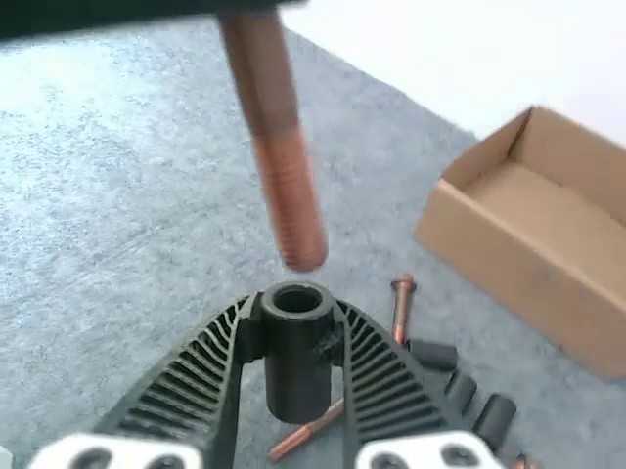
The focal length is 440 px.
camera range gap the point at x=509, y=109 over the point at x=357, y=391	389 millimetres.
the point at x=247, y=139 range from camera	455 millimetres.
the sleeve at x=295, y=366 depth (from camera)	122 millimetres.
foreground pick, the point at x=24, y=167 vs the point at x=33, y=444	The point at x=33, y=444.
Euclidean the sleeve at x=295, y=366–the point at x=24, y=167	386 millimetres.
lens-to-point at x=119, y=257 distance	345 millimetres.
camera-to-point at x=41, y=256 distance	337 millimetres.
